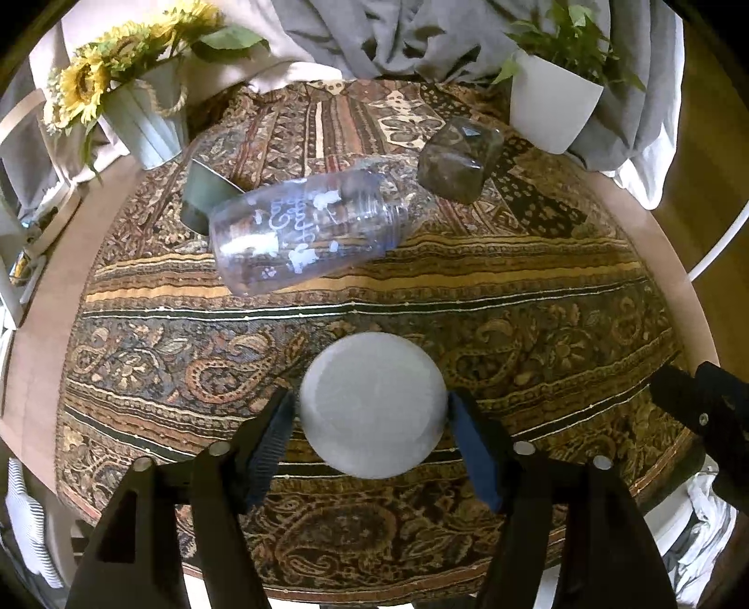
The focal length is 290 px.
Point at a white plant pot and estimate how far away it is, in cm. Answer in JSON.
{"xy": [553, 108], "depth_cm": 27.3}
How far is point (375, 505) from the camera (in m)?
0.138
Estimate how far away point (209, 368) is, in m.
0.172
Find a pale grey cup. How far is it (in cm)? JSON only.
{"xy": [373, 404], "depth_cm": 10.8}
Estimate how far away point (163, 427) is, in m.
0.150
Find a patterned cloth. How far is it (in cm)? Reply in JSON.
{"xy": [515, 291], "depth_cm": 20.3}
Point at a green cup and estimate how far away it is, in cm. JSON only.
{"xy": [206, 192], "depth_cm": 19.5}
